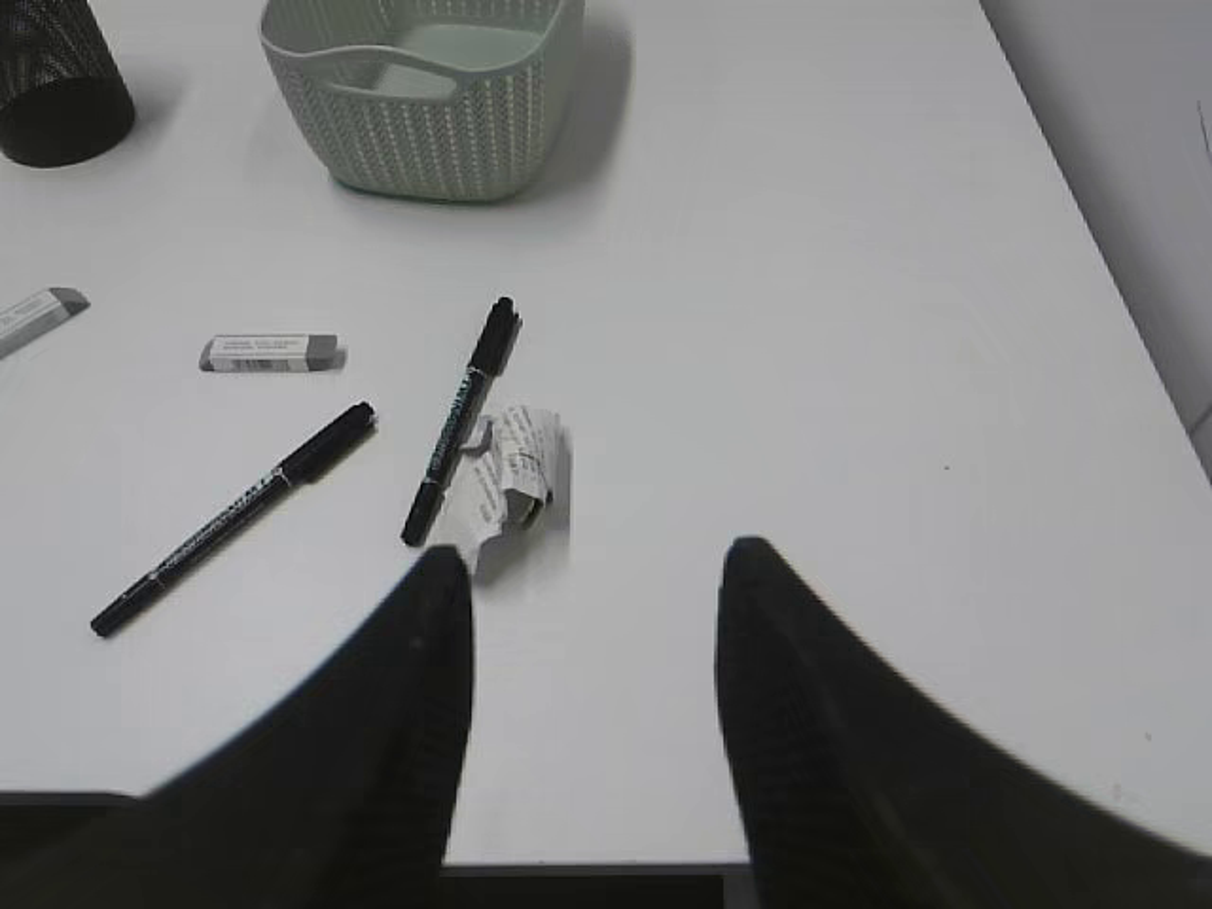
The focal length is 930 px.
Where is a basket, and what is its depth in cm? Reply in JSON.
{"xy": [430, 99], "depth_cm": 44.6}
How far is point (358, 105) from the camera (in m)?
0.456
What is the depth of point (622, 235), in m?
0.497
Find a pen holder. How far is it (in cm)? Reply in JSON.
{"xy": [65, 99], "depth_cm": 51.7}
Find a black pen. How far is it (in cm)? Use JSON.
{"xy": [347, 430], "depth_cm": 40.8}
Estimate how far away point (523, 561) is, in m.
0.378
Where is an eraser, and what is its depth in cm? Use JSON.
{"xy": [230, 351], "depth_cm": 43.5}
